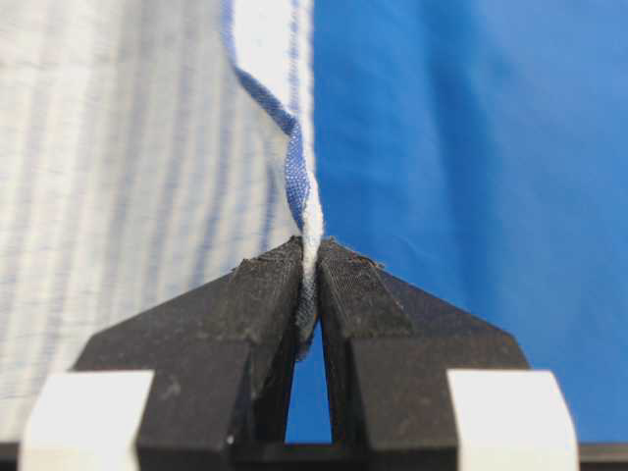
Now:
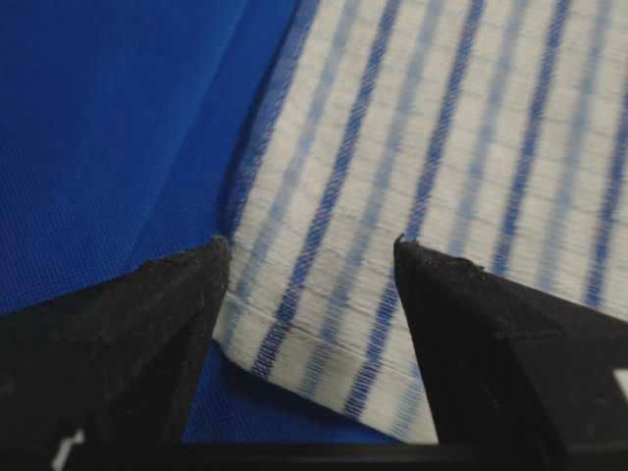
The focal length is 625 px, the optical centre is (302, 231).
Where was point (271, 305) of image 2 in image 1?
out of view
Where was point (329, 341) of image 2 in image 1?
out of view
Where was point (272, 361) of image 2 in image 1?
out of view
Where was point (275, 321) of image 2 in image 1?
out of view
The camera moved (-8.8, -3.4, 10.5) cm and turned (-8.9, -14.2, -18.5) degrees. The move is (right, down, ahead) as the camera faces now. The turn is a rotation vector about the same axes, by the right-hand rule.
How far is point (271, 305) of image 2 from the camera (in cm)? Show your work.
Same point in image 1: out of view, so can't triangulate
Depth by eye ≈ 18.5 cm
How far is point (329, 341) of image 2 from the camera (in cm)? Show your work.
Same point in image 1: out of view, so can't triangulate
Depth by eye ≈ 18.0 cm
